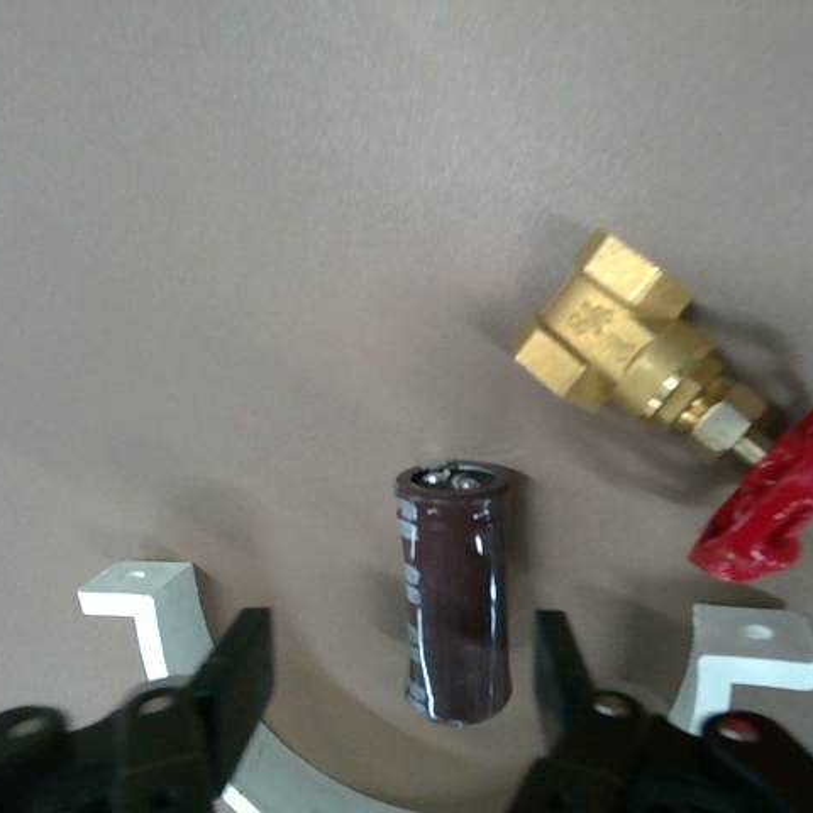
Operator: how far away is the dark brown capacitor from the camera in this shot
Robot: Around 16 centimetres
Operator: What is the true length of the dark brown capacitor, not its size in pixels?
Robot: Around 7 centimetres
